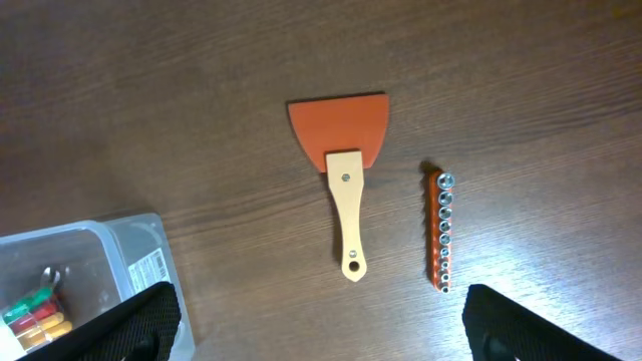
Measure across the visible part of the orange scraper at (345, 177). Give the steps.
Physical size ≈ 18.1 cm
Edges: (337, 98), (357, 280)
Apparent size = √((357 - 337)² + (280 - 98)²) = 183 px
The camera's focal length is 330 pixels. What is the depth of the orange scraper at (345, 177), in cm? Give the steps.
Distance from the camera = focal length · physical size / apparent size = 330 · 18.1 / 183 = 32.6 cm
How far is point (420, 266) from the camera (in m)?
0.337
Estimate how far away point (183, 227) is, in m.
0.344
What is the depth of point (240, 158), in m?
0.335
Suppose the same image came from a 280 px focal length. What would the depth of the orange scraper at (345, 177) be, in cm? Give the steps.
Distance from the camera = focal length · physical size / apparent size = 280 · 18.1 / 183 = 27.7 cm
